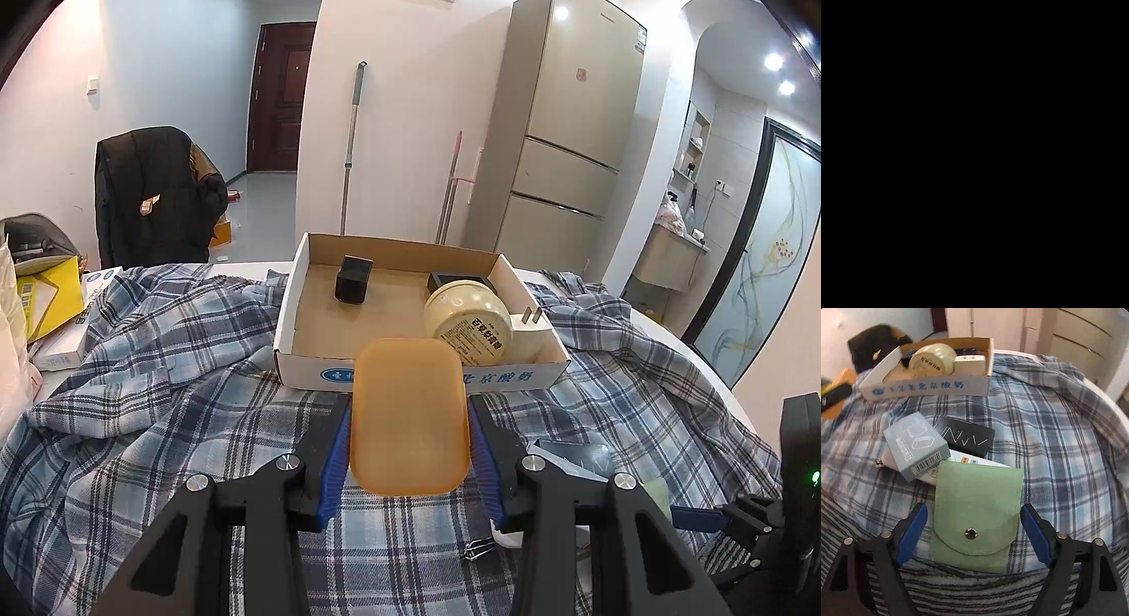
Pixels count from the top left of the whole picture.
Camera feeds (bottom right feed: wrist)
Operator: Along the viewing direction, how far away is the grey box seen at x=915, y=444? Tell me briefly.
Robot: The range from the camera to the grey box seen at x=915, y=444 is 0.118 metres.
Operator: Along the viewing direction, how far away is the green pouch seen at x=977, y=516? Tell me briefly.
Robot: The range from the camera to the green pouch seen at x=977, y=516 is 0.111 metres.
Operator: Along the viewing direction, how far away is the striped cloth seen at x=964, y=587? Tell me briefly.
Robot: The range from the camera to the striped cloth seen at x=964, y=587 is 0.076 metres.
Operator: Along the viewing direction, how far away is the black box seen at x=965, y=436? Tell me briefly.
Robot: The range from the camera to the black box seen at x=965, y=436 is 0.150 metres.
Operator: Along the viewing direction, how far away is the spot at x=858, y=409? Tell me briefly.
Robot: The range from the camera to the spot at x=858, y=409 is 0.210 metres.
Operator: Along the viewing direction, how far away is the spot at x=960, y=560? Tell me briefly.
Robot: The range from the camera to the spot at x=960, y=560 is 0.105 metres.
